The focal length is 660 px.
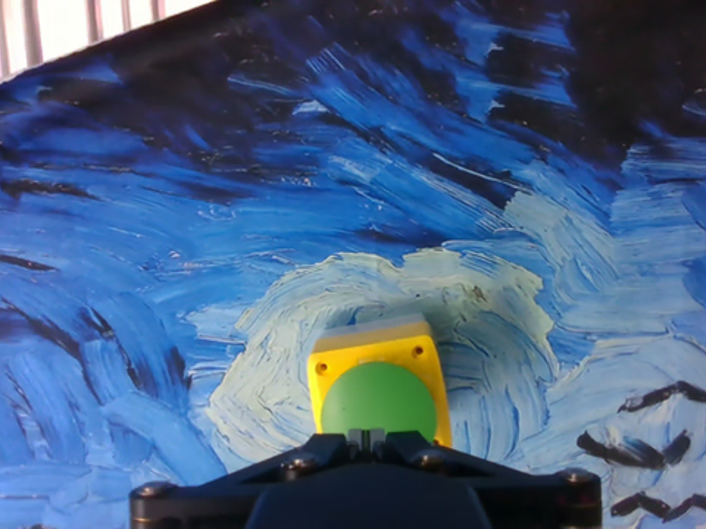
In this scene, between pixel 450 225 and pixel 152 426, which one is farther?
pixel 152 426

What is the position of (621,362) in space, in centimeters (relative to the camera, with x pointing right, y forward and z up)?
(16.2, 39.6, -5.9)

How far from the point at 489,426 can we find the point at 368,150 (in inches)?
7.22

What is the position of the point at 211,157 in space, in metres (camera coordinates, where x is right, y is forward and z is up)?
(-0.084, 0.399, 0.064)

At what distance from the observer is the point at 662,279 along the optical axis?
1.276 feet

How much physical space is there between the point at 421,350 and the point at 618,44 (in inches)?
8.26

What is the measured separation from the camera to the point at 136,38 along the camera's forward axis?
1.288 ft

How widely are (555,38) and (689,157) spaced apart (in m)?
0.104

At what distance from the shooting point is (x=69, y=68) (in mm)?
398

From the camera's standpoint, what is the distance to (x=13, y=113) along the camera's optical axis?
40.4 cm

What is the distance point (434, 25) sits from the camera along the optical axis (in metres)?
0.382

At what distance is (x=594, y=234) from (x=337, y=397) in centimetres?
18.4

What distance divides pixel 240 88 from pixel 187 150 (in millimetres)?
48

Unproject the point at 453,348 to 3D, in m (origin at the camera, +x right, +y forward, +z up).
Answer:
(0.061, 0.402, -0.051)

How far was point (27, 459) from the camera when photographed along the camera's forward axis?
42.7cm

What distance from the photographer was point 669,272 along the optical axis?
15.28 inches

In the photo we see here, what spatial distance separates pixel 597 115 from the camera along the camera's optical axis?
382 millimetres

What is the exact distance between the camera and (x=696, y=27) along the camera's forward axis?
14.70 inches

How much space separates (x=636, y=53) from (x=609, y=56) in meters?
0.015

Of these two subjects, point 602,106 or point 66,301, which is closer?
point 602,106
